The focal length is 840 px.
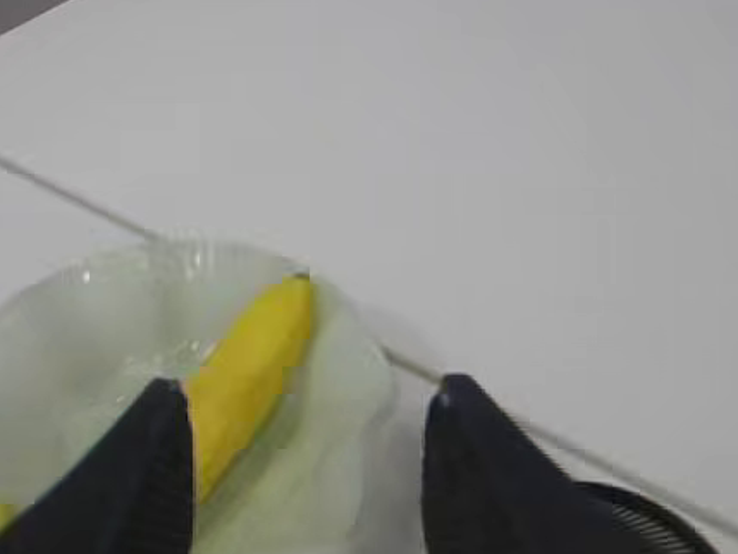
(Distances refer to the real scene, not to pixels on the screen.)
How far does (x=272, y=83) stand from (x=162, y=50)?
129mm

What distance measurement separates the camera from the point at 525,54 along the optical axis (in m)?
0.71

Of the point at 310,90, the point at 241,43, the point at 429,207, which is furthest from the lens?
the point at 241,43

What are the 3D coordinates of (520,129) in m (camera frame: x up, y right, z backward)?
(0.109, 0.112, -0.630)

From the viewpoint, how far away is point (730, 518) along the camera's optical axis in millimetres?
393

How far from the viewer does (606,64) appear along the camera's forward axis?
0.69 m

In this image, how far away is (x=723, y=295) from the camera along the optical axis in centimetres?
49.4

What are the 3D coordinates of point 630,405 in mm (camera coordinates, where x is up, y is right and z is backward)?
(-64, 131, -441)

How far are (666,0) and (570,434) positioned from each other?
1.629ft

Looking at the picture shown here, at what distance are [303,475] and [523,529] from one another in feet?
1.12

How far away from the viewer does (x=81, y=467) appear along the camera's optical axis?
91 mm

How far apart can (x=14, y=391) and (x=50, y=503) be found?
37.5cm

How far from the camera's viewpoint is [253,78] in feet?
2.33

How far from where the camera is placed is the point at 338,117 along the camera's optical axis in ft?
2.16

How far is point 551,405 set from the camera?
1.457 feet

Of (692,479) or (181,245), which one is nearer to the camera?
(692,479)

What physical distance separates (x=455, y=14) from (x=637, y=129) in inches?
9.30

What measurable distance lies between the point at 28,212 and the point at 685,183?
0.45 metres

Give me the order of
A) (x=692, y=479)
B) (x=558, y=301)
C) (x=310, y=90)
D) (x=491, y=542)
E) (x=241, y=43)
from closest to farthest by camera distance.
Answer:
(x=491, y=542) < (x=692, y=479) < (x=558, y=301) < (x=310, y=90) < (x=241, y=43)

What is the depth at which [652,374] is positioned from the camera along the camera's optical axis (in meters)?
0.46

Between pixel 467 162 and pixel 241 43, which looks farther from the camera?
pixel 241 43

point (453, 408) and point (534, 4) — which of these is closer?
point (453, 408)

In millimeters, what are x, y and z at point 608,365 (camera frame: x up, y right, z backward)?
(-46, 126, -461)
